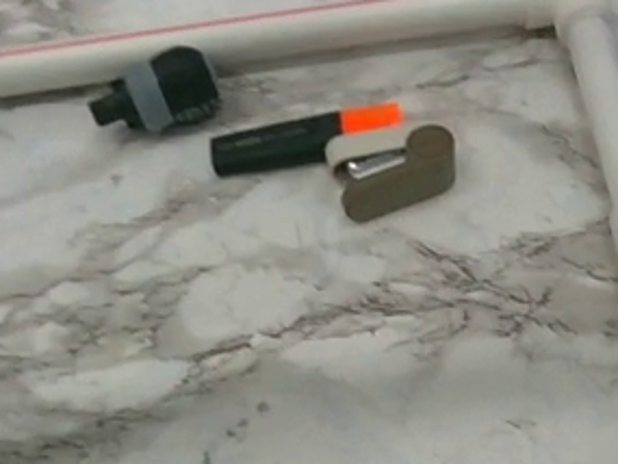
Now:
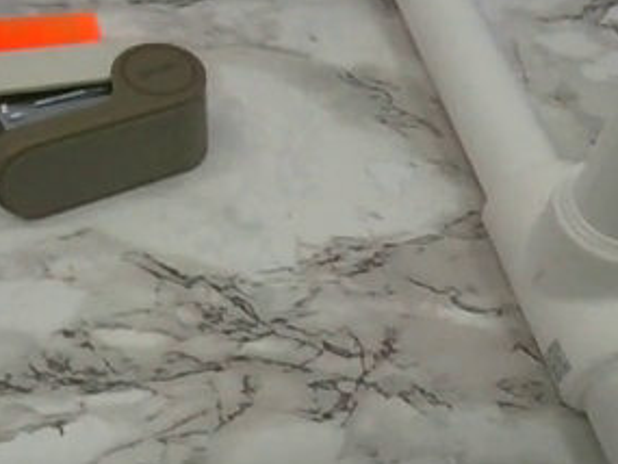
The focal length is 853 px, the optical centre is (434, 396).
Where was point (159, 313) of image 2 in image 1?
[423, 275]
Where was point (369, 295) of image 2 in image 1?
[538, 268]
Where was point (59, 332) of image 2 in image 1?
[373, 283]
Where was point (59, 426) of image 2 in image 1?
[372, 331]
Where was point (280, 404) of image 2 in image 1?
[482, 326]
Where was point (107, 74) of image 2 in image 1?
[403, 144]
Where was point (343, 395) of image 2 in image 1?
[517, 323]
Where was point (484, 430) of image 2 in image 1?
[593, 347]
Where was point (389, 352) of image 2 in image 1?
[545, 301]
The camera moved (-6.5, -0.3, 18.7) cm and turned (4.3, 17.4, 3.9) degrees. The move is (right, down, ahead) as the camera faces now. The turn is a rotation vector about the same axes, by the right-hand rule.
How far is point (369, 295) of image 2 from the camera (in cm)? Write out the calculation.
In image 1: (538, 268)
Lens distortion: small
Corrected for the turn = (538, 268) rotated by (-4.3, -17.4, -3.9) degrees = (270, 334)
Parallax in x = 270 - 369 = -99 px
Pixels from centre = 270 - 434 = -164 px
Depth = (focal length · move right - pixels from centre · move ahead) / parallax = (853 · (-6.5) - (-164) · 18.7) / (-99) = (-5544.5 - (-3066.8)) / (-99) = -2477.7 / (-99) = 25.0 cm
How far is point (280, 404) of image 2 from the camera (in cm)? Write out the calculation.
In image 1: (482, 326)
Lens distortion: small
Corrected for the turn = (482, 326) rotated by (-4.3, -17.4, -3.9) degrees = (216, 395)
Parallax in x = 216 - 280 = -64 px
Pixels from centre = 216 - 434 = -218 px
Depth = (focal length · move right - pixels from centre · move ahead) / parallax = (853 · (-6.5) - (-218) · 18.7) / (-64) = (-5544.5 - (-4076.6)) / (-64) = -1467.9 / (-64) = 22.9 cm
